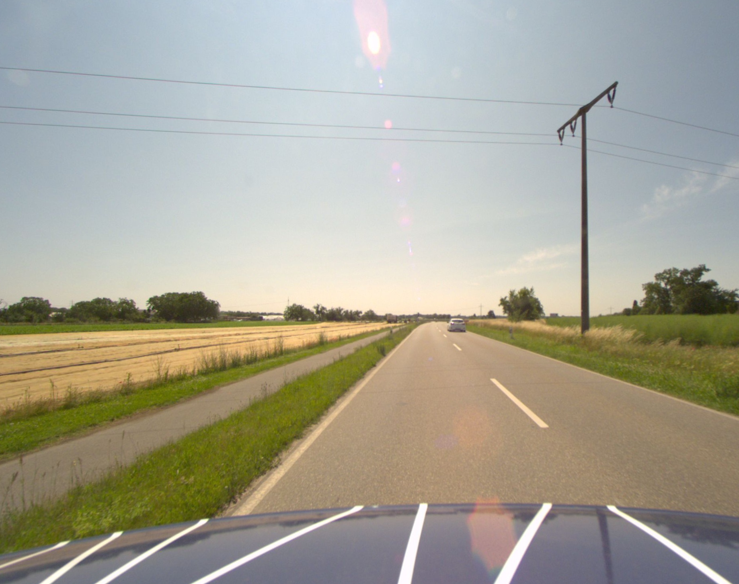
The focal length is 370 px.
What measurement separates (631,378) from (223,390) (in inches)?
456

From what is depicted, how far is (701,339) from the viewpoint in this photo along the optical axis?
13.8 metres

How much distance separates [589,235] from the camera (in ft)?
53.8

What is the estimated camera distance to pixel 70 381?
627 inches

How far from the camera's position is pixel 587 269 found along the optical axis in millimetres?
16300

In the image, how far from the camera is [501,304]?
54.7 m

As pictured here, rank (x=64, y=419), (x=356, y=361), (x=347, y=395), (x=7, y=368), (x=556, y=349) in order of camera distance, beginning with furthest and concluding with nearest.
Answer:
(x=7, y=368) > (x=556, y=349) > (x=356, y=361) > (x=64, y=419) > (x=347, y=395)

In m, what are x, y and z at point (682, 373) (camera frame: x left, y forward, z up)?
(-7.92, 8.01, -2.03)

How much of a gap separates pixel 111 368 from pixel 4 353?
17242mm

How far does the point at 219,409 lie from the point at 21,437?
126 inches

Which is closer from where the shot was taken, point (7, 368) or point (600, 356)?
point (600, 356)

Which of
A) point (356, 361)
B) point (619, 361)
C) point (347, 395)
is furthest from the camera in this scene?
point (356, 361)

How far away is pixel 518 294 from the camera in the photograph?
51.4 metres

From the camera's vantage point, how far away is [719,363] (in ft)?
26.3

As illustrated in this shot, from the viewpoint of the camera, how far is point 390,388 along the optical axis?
28.5 feet

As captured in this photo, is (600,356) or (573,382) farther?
(600,356)

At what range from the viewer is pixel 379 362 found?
43.8ft

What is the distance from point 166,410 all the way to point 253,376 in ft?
15.6

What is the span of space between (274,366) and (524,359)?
1061 centimetres

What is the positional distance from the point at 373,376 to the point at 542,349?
31.1ft

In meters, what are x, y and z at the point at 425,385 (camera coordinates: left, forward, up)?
(-1.45, 8.71, -2.29)

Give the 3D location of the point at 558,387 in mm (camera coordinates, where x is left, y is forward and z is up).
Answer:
(-4435, 7817, -2205)

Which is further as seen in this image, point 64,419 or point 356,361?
point 356,361
